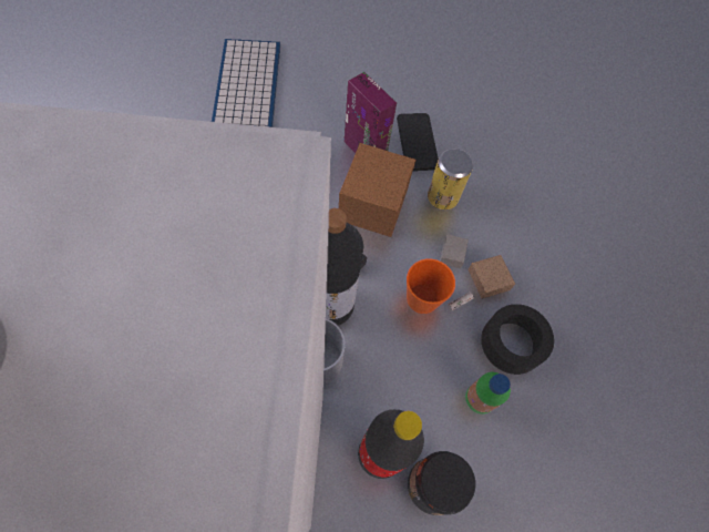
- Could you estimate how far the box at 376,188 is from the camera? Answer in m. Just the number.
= 0.975
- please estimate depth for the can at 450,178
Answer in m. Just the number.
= 0.983
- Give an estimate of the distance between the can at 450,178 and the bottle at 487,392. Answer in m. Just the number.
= 0.393
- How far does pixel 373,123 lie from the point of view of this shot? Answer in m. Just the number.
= 0.995
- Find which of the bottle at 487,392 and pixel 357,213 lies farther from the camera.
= pixel 357,213
